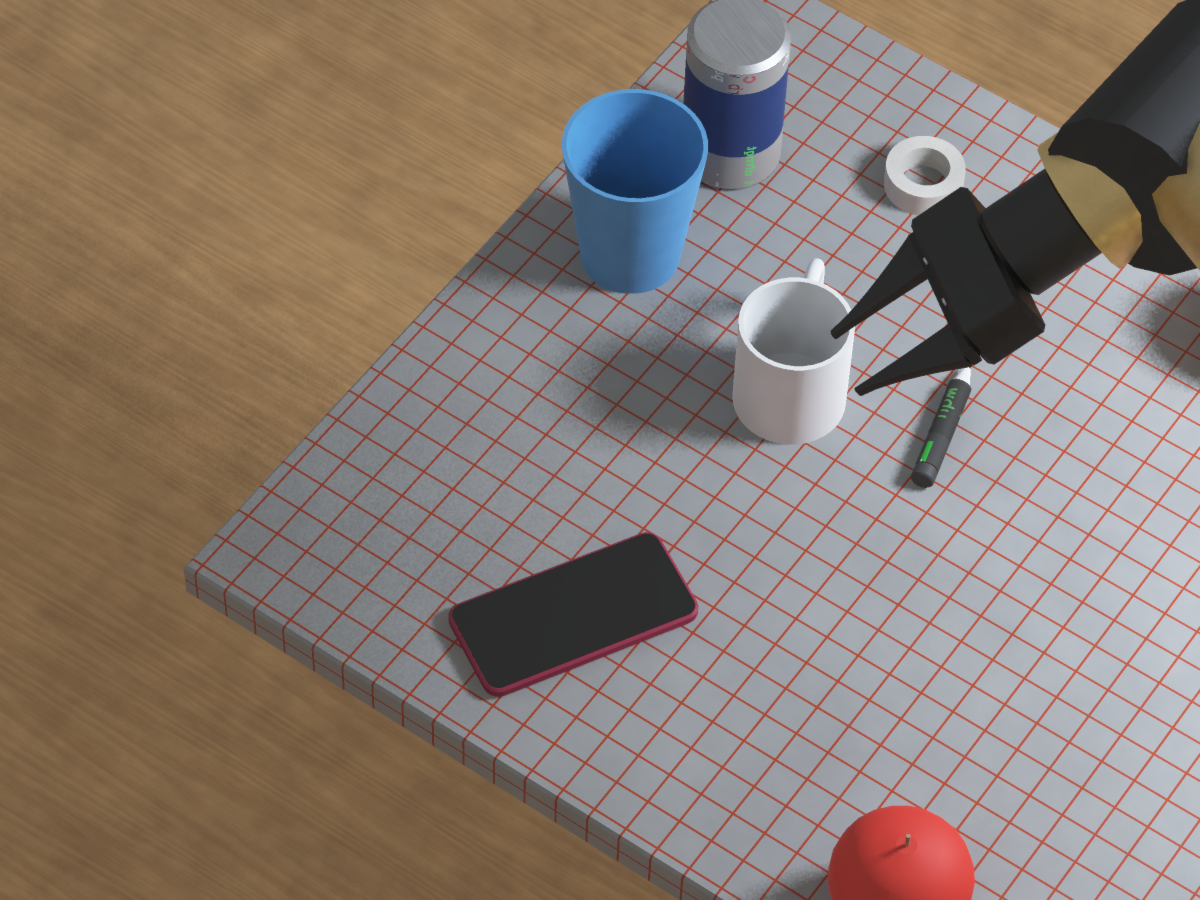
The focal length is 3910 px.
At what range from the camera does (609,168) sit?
8.225ft

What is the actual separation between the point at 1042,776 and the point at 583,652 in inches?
11.12

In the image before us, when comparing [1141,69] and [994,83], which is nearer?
[1141,69]

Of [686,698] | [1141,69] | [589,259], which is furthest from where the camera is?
[589,259]

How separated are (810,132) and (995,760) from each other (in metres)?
0.491

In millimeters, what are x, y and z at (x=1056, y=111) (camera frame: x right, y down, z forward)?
(418, -310, 3583)

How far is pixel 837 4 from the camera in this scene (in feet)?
11.987

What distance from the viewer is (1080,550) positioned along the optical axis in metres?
2.402

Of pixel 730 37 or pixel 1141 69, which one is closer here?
pixel 1141 69

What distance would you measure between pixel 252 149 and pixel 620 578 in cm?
125.9

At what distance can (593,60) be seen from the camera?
3.608 m

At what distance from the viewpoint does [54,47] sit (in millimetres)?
3604

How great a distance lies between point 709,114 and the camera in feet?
8.211

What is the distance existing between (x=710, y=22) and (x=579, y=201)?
14.8 centimetres

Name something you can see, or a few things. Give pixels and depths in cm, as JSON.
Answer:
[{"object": "marker", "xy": [942, 430], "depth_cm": 243.4}]

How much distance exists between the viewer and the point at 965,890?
2.201 m

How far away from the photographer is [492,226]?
3492 millimetres

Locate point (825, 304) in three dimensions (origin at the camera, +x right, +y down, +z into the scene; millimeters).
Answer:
(140, -90, 2429)
